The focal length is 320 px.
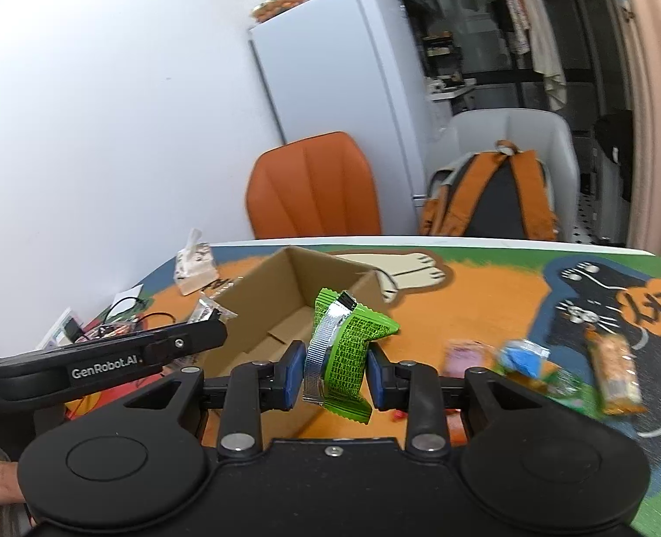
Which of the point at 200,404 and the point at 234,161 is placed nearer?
the point at 200,404

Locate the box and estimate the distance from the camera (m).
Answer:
[299,298], 0.466 m

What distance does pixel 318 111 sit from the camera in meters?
1.139

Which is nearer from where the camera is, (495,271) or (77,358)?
(77,358)

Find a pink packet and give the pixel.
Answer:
(465, 355)

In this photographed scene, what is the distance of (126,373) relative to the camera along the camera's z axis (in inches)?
4.64

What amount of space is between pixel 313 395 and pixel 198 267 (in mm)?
579

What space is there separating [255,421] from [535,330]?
351 mm

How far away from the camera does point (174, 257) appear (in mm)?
920

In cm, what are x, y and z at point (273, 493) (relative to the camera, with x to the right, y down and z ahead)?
(-1.0, 3.7, 4.4)

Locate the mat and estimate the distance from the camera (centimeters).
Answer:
(477, 305), 38.0 centimeters

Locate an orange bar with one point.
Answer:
[615,371]

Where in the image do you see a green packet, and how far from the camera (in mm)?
(345, 353), 124 mm

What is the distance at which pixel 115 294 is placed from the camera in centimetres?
77.5

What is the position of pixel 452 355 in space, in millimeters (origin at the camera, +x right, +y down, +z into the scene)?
(122, 86, 300)

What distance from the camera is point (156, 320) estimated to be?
1.933ft

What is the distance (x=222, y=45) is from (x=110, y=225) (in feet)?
2.615

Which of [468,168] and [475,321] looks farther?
[468,168]

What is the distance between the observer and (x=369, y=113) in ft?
3.488

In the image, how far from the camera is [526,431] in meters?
0.053

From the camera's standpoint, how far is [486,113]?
812 millimetres

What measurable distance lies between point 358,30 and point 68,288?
1196mm
